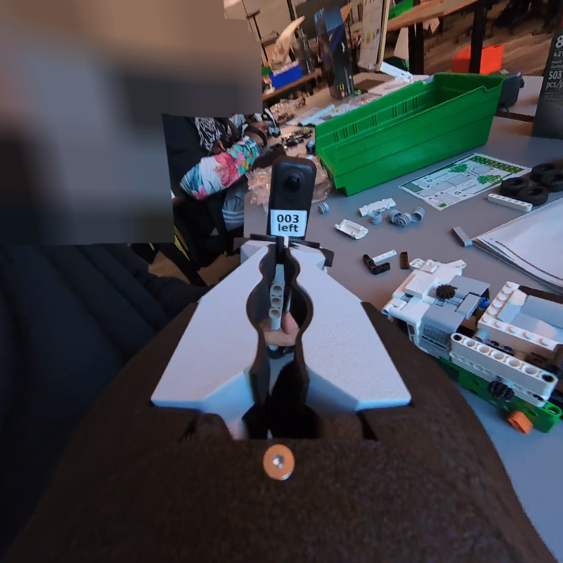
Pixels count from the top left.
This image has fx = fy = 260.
So which is further, the point at (403, 312) or the point at (472, 224)? point at (472, 224)
Which is farther out, the point at (191, 206) or the point at (432, 130)? point at (191, 206)
What's the camera depth reading for the point at (126, 415) in m? Digits only. 0.062
Is it the case that the point at (529, 315) is closer to the camera than the point at (541, 151)? Yes
Quick check: how far is the point at (529, 315) from the point at (403, 312) in m? Digits only. 0.081
